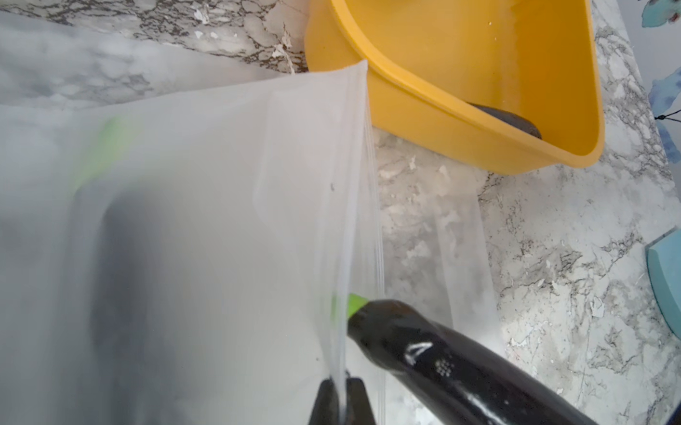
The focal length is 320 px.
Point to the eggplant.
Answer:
(468, 383)

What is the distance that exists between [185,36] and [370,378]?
0.23m

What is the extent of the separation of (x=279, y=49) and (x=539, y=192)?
27.7cm

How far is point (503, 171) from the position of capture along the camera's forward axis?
10.81 inches

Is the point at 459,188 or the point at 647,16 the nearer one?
the point at 459,188

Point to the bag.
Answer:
[192, 213]

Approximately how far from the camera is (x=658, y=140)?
1.639ft

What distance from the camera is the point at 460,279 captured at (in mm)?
258

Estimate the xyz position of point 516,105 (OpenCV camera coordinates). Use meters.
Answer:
(0.174, -0.100, 0.324)

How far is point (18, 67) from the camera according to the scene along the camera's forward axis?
0.497 feet

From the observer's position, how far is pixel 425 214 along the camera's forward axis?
25.4 cm

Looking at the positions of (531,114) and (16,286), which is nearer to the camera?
(16,286)

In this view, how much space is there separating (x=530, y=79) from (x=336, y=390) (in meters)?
0.34

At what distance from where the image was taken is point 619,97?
464mm

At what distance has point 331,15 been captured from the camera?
16.9 centimetres

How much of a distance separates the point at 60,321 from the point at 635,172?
0.60m

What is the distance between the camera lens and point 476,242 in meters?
0.27

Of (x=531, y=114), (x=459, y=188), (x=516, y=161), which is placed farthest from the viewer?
(x=531, y=114)

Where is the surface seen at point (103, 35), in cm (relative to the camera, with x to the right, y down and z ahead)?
(-12.9, -9.0, 17.1)
